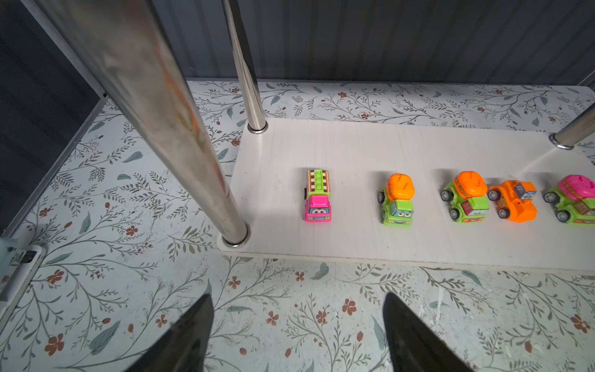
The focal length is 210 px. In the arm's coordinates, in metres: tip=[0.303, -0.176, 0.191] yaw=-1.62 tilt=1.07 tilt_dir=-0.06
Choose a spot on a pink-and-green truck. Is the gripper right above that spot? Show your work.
Pink-and-green truck: at (318, 196)
Where the gripper would land: (292, 327)
Error right in the picture ≈ 0.026 m
Error up in the picture ≈ 0.105 m
Picture right, in the arm's axes = (cos(yaw), sin(yaw)) = (cos(-1.62), sin(-1.62)) = (-0.049, -0.999)
Picture up, in the arm's axes = (-sin(yaw), cos(yaw)) = (0.999, -0.049)
Move = error right × picture right + error up × picture up = 0.026 × (-0.049, -0.999) + 0.105 × (0.999, -0.049) = (0.104, -0.031) m
Target = tip + move = (0.303, -0.176) + (0.104, -0.031) = (0.407, -0.207) m
Length of the move = √(0.104² + (-0.031)²) = 0.109 m
Lined up (within 0.02 m)? 0.109 ≥ 0.02, so no
